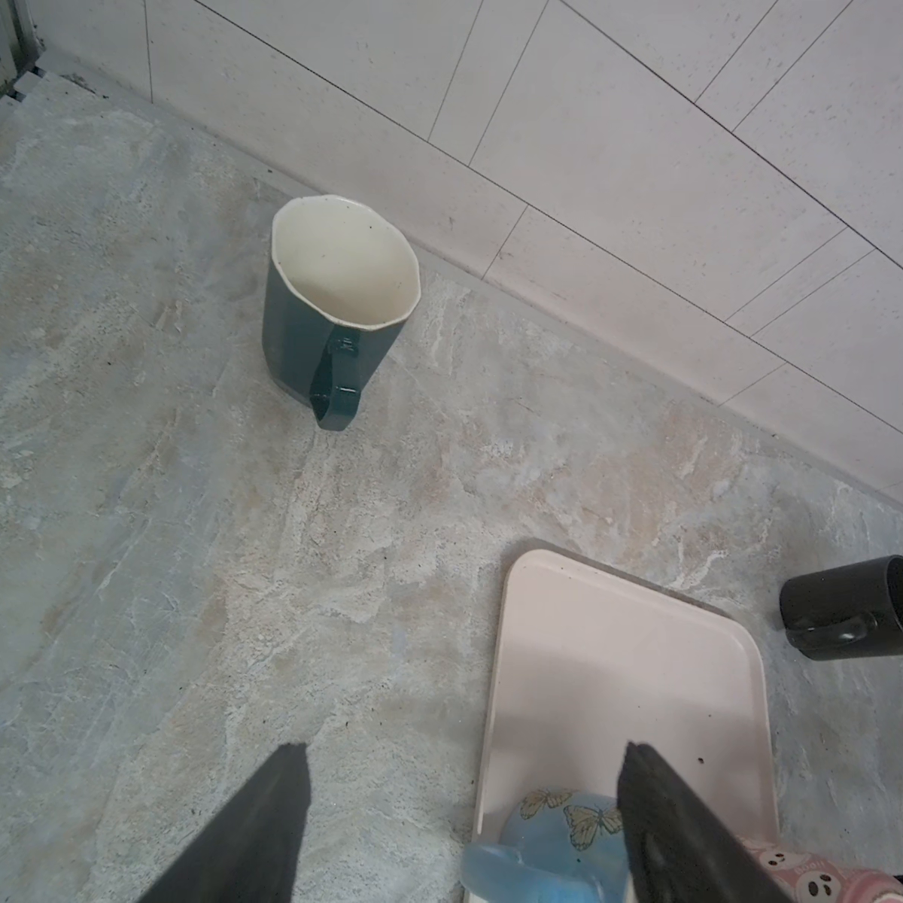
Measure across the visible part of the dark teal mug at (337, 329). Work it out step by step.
Actual size ≈ 12.8 cm
Edge pixels: (327, 428), (352, 201)
Size in pixels = √((352 − 327)² + (428 − 201)²) = 228 px
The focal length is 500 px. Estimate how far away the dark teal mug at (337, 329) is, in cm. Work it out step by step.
Depth = focal length × actual size / size in pixels = 500 × 12.8 / 228 = 28.1 cm
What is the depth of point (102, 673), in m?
0.263
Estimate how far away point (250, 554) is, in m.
0.313
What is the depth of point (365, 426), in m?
0.378
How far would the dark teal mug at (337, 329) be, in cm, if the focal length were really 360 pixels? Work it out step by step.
Depth = focal length × actual size / size in pixels = 360 × 12.8 / 228 = 20.2 cm
